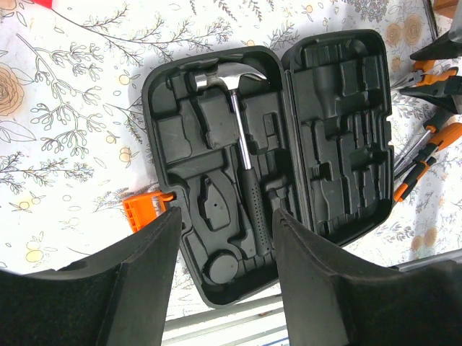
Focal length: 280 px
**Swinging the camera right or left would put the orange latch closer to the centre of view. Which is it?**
left

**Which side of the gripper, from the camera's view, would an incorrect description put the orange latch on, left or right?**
right

